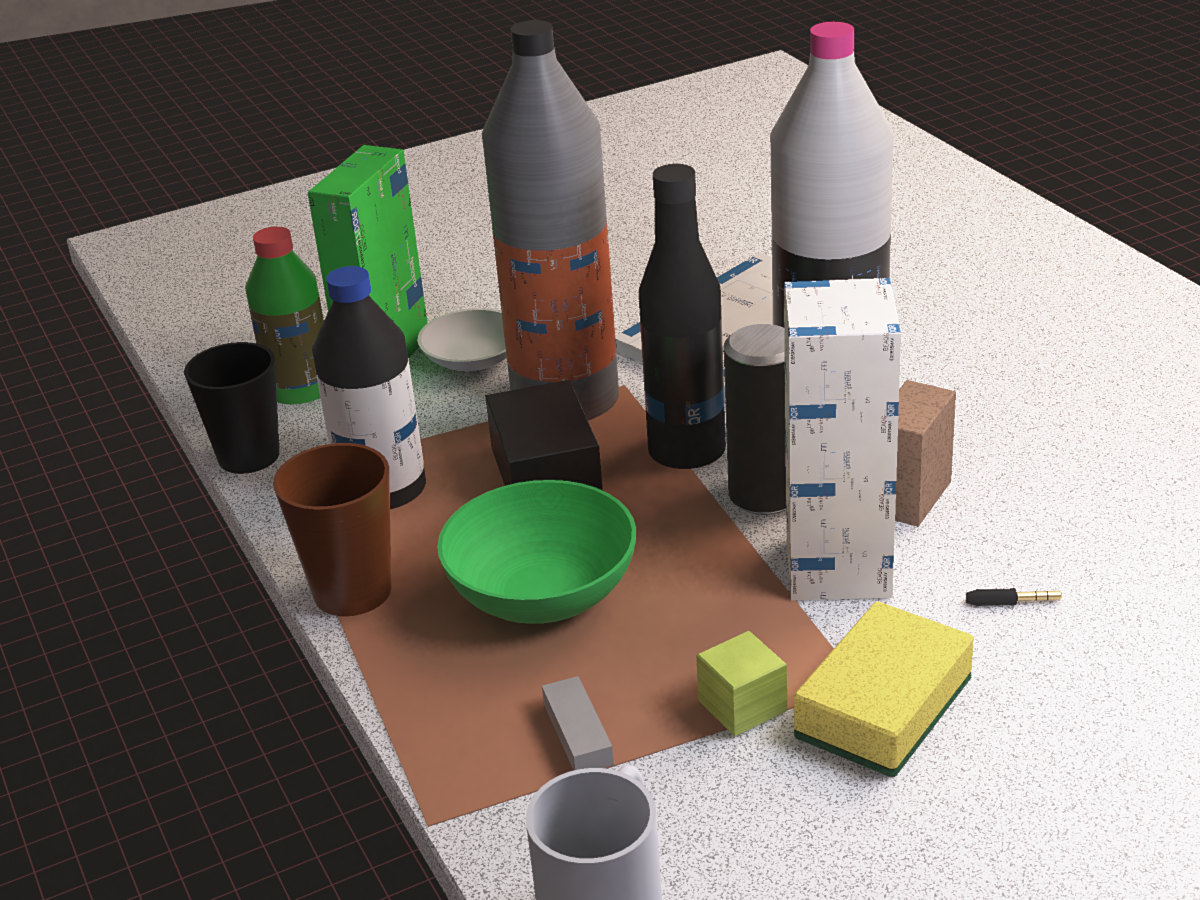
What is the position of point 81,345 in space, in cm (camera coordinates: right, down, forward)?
(-86.1, -17.4, 295.0)

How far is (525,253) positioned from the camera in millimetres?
1326

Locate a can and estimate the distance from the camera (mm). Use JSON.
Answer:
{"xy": [756, 418], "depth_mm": 1240}

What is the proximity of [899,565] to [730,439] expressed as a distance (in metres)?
0.149

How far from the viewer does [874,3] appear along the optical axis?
4022mm

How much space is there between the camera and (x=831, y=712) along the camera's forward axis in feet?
3.488

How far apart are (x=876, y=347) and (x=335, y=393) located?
403mm

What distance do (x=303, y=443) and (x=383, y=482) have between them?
0.251 meters

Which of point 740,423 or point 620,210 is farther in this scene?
point 620,210

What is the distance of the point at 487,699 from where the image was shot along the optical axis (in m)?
1.143

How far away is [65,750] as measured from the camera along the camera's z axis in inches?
83.75

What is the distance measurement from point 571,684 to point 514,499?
182 mm

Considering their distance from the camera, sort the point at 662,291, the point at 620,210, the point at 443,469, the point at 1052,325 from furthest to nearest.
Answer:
the point at 620,210, the point at 1052,325, the point at 443,469, the point at 662,291

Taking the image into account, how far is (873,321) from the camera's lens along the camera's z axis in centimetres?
109.8

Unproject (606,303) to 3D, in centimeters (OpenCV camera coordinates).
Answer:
(0.5, -11.3, 137.4)

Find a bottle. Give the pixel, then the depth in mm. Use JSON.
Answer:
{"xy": [550, 227], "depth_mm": 1310}

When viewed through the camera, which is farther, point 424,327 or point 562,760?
point 424,327

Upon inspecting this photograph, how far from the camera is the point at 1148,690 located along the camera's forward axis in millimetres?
1110

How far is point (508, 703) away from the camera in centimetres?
113.8
